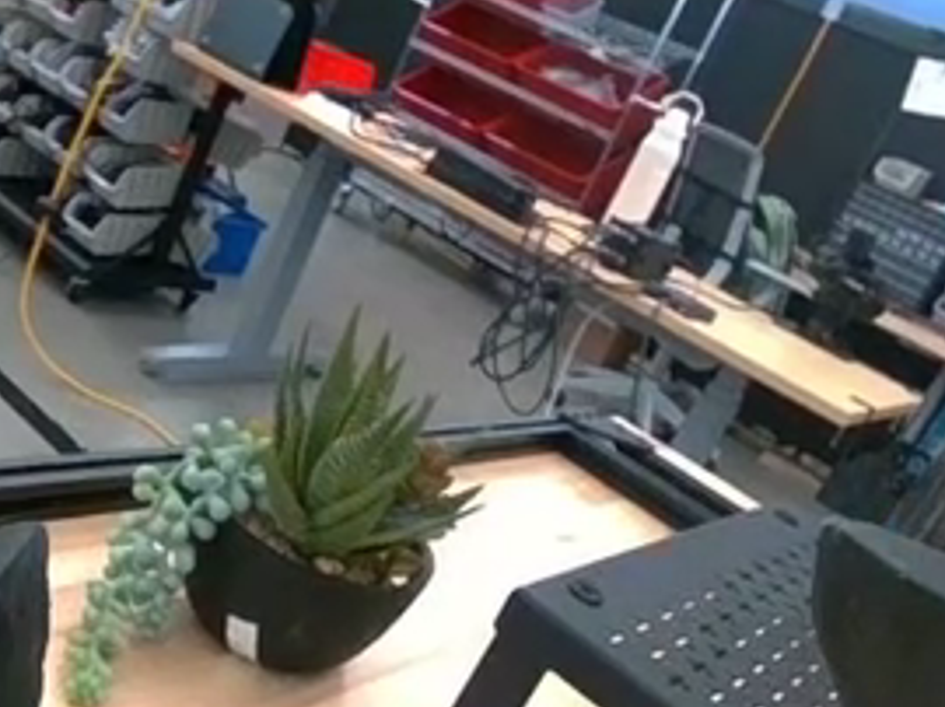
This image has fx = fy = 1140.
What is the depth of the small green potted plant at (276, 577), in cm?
44.5
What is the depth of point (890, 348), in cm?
373.9
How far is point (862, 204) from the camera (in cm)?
404.5
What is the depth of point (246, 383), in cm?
326.9
